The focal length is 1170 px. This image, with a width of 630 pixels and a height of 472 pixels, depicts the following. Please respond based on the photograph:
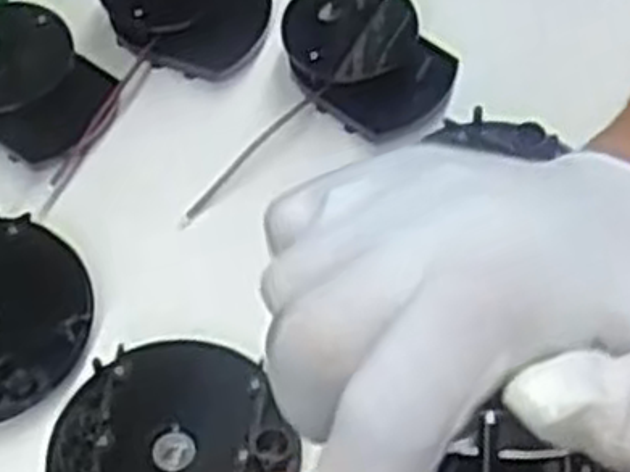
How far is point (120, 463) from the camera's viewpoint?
451mm

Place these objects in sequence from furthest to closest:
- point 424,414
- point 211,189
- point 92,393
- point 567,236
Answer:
1. point 211,189
2. point 92,393
3. point 567,236
4. point 424,414

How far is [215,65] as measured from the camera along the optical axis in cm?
56.7

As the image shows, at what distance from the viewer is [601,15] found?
62.6cm

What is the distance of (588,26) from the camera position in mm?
631

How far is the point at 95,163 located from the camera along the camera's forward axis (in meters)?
0.538

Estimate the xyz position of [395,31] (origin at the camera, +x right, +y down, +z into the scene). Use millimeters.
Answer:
(37, -95, 539)

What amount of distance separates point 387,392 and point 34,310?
31.0 cm

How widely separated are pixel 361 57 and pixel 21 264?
17.8 centimetres

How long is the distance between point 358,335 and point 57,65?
351 millimetres

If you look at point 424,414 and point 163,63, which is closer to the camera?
point 424,414

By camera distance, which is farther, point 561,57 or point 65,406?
point 561,57

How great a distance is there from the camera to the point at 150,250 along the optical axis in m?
0.517

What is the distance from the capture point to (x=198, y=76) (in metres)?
0.566

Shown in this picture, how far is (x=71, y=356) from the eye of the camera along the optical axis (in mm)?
478

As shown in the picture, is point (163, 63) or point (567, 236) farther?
point (163, 63)

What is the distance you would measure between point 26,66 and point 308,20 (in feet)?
0.435

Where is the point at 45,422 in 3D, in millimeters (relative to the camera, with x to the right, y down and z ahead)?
(-107, 74, 469)

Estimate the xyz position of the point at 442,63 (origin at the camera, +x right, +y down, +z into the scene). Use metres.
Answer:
(0.060, -0.081, 0.544)

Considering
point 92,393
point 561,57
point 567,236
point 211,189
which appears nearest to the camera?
point 567,236

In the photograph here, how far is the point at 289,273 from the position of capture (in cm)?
26.2

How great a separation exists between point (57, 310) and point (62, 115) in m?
0.103

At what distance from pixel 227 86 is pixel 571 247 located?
33.5cm
